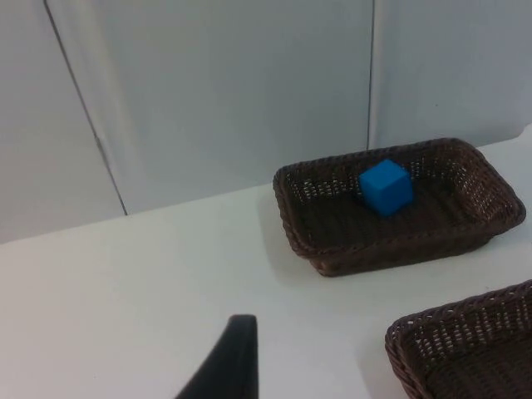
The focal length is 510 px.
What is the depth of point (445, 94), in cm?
79.4
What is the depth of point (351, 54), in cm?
71.2
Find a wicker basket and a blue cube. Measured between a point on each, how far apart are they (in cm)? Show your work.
Wicker basket: pixel (464, 205), depth ≈ 71.3 cm
Blue cube: pixel (385, 183), depth ≈ 68.5 cm
Gap in the image plane ≈ 11.9 cm
Depth gap = 71.3 − 68.5 = 2.8 cm
Total distance = √(gap in the image plane² + depth gap²) = √(11.9² + 2.8²) = 12.2 cm
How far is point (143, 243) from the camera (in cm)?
74.3
